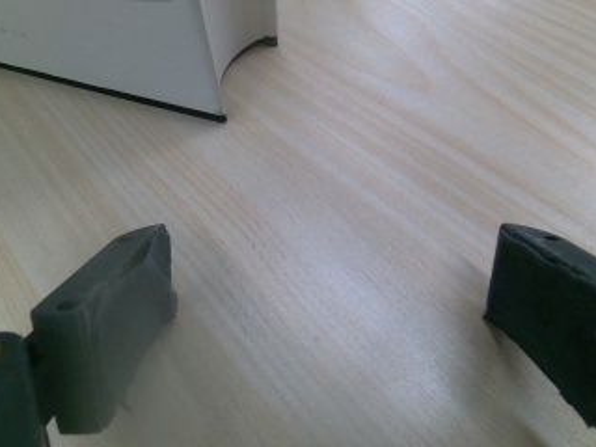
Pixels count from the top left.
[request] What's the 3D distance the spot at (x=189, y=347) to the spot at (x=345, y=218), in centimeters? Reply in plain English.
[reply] From the spot at (x=189, y=347) to the spot at (x=345, y=218) it is 5.4 cm.
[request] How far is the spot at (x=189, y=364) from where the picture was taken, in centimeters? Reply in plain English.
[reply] The z-distance from the camera to the spot at (x=189, y=364) is 9.8 cm.
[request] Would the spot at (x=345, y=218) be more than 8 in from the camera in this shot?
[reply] nope
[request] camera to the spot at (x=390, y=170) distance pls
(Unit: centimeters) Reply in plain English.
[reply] In camera coordinates, the spot at (x=390, y=170) has a depth of 12.5 cm.
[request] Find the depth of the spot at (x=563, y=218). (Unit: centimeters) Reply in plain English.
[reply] Along the camera's viewing axis, the spot at (x=563, y=218) is 11.7 cm out.
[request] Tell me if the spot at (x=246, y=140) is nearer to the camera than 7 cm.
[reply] nope
